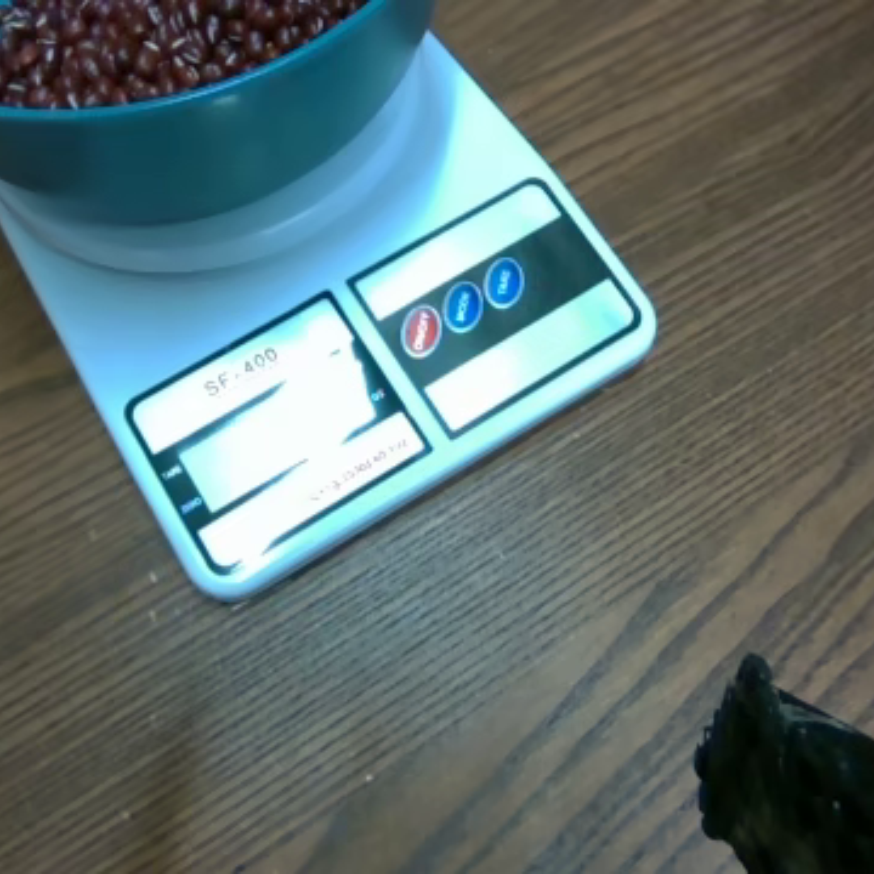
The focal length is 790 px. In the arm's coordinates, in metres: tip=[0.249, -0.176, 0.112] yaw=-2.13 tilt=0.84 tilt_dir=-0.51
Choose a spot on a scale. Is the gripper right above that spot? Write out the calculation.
Scale: pixel (297, 438)
Where the gripper would land: (371, 738)
Offset right in the image ≈ -0.019 m
Offset up in the image ≈ 0.078 m
Image right, in the arm's axes = (cos(yaw), sin(yaw)) = (cos(-2.13), sin(-2.13)) = (-0.531, -0.848)
Image up, in the arm's axes = (-sin(yaw), cos(yaw)) = (0.848, -0.531)
Move = offset right · image right + offset up · image up = -0.019 · (-0.531, -0.848) + 0.078 · (0.848, -0.531) = (0.076, -0.025) m
New position = tip + move = (0.249, -0.176) + (0.076, -0.025) = (0.325, -0.201) m
Length of the move = √(0.076² + (-0.025)²) = 0.080 m
Lined up (within 0.02 m)? 0.080 ≥ 0.02, so no
